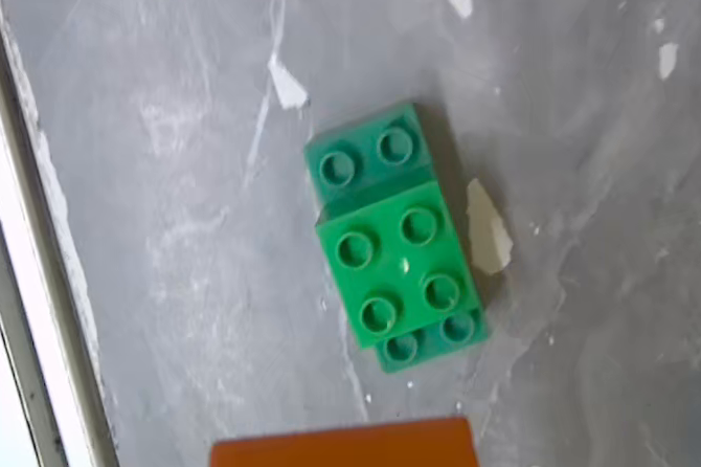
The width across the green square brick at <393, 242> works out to 0.033m.
